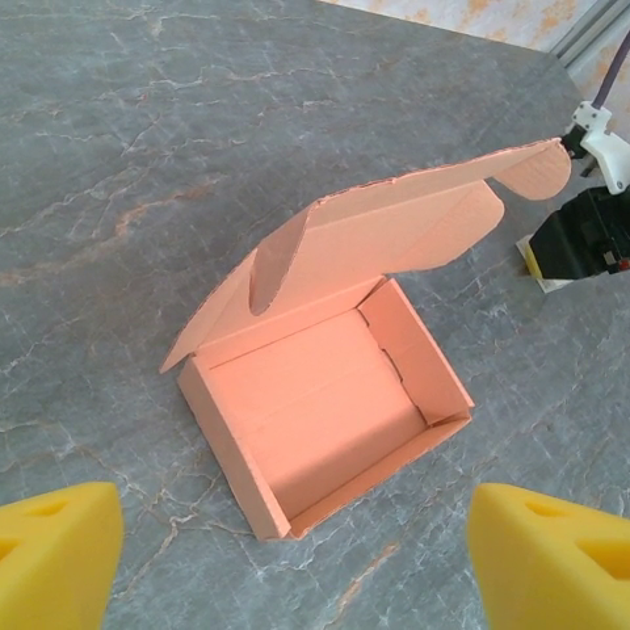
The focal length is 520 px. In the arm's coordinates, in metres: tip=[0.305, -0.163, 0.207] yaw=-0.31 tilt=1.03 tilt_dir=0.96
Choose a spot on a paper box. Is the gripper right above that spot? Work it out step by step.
Paper box: pixel (318, 386)
Where the gripper would land: (124, 565)
Offset right in the image ≈ 0.107 m
Offset up in the image ≈ 0.108 m
Image right, in the arm's axes = (cos(yaw), sin(yaw)) = (cos(-0.31), sin(-0.31)) = (0.952, -0.305)
Image up, in the arm's axes = (-sin(yaw), cos(yaw)) = (0.305, 0.952)
Move = offset right × image right + offset up × image up = 0.107 × (0.952, -0.305) + 0.108 × (0.305, 0.952) = (0.135, 0.070) m
Target = tip + move = (0.305, -0.163) + (0.135, 0.070) = (0.440, -0.093) m
Distance to move = √(0.135² + 0.070²) = 0.152 m
Lined up (within 0.02 m)? 0.152 ≥ 0.02, so no
